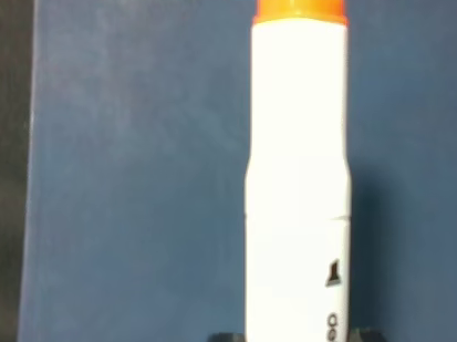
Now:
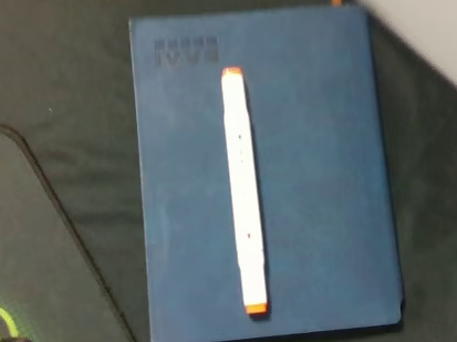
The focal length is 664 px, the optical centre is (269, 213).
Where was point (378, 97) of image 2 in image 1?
out of view
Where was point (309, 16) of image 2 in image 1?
out of view
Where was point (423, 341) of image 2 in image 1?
out of view
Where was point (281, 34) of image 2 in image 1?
out of view
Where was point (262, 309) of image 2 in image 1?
out of view
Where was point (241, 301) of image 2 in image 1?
out of view
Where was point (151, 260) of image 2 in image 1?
out of view
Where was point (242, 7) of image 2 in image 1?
out of view
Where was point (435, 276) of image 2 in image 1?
out of view
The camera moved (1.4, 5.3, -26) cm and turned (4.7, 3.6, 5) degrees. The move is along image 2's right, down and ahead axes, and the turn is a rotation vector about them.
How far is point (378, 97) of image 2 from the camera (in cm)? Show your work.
In image 1: out of view, so can't triangulate
Depth: about 45.4 cm
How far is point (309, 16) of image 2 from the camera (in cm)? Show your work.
In image 1: out of view, so can't triangulate
Depth: about 43.9 cm
